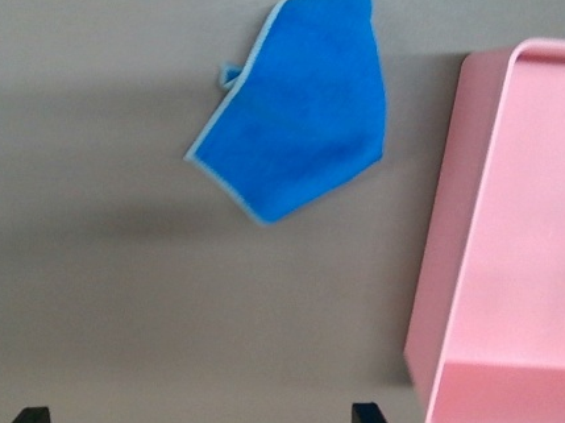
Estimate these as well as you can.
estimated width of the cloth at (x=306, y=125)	184mm
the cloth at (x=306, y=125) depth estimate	431mm
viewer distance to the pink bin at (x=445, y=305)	411mm
